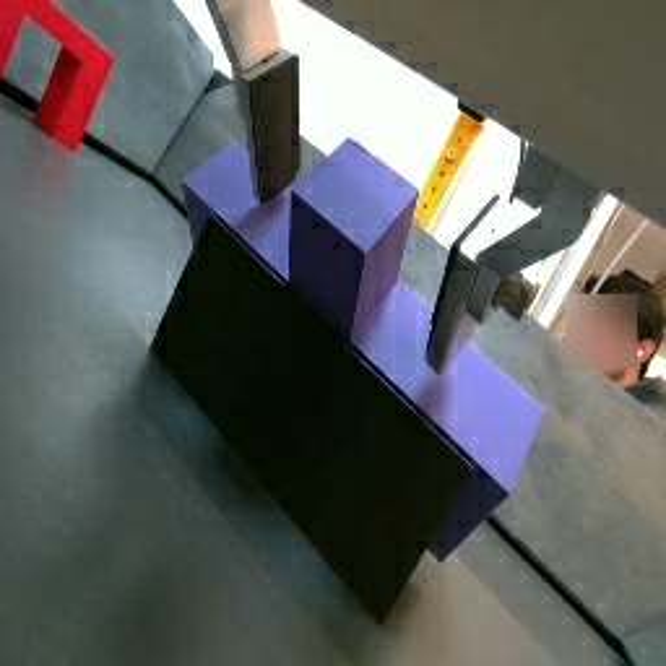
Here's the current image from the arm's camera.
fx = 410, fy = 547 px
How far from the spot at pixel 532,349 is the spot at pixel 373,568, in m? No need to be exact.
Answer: 0.36 meters
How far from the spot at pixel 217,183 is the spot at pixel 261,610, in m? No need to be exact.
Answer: 0.13 meters
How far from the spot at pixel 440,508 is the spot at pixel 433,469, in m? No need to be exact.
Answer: 0.01 meters
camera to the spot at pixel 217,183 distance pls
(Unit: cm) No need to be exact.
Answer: 17 centimeters
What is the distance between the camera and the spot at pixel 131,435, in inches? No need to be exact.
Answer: 5 inches
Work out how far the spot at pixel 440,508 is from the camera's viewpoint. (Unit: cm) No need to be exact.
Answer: 13 centimeters
